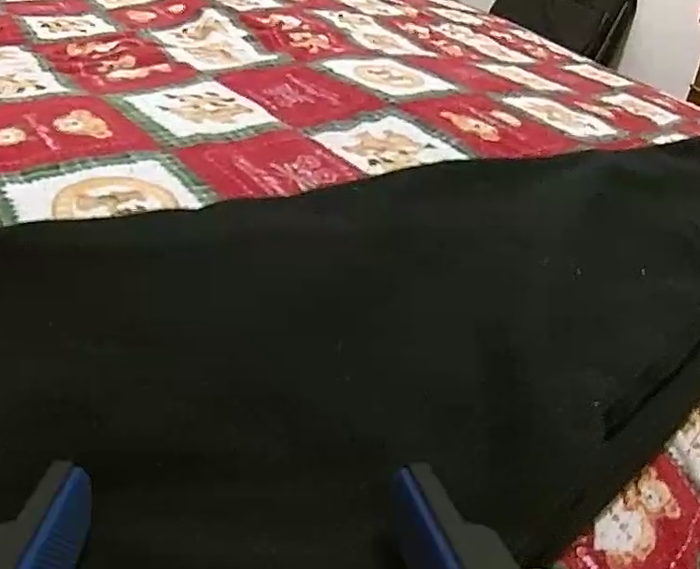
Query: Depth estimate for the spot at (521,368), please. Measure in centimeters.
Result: That's 17.2cm.
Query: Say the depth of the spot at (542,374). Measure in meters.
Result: 0.173m.
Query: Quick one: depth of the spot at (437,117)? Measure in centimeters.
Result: Its depth is about 36.3cm.
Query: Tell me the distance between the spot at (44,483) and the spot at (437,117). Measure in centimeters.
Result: Straight line: 33.2cm.
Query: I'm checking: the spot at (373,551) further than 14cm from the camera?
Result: Nope.
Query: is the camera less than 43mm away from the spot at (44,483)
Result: Nope.
